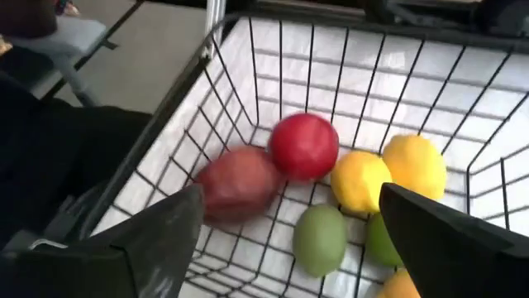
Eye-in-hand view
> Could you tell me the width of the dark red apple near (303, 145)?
63 mm.
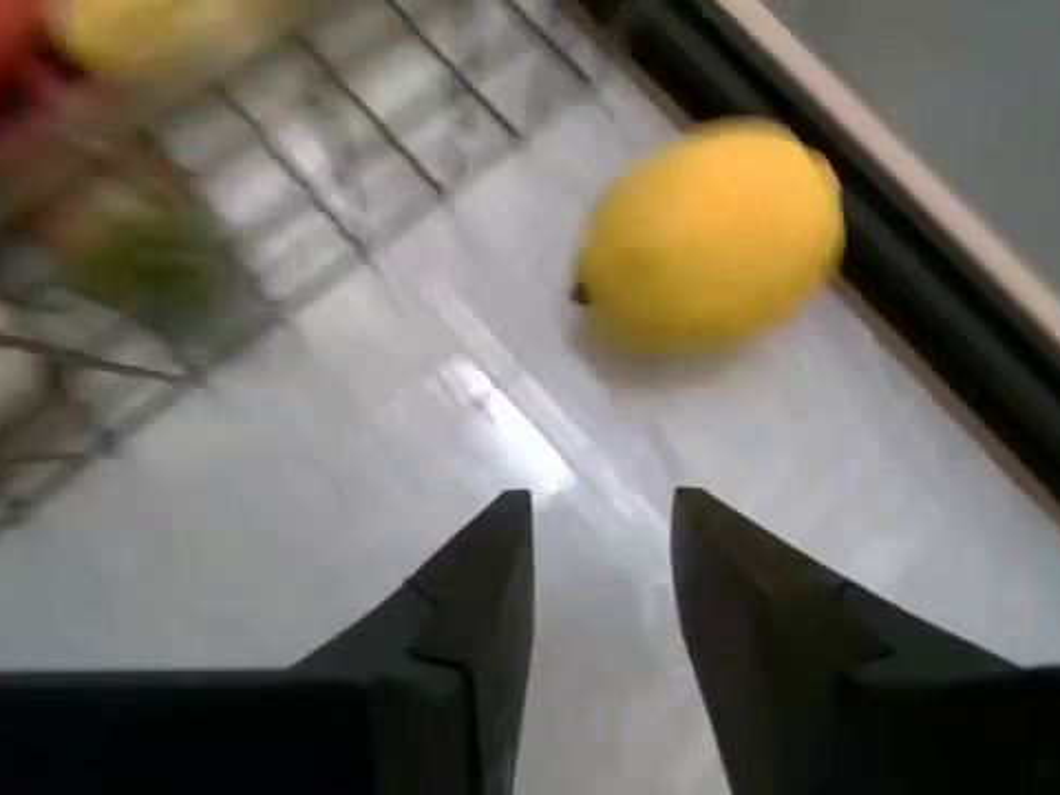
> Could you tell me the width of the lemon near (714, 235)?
72 mm.
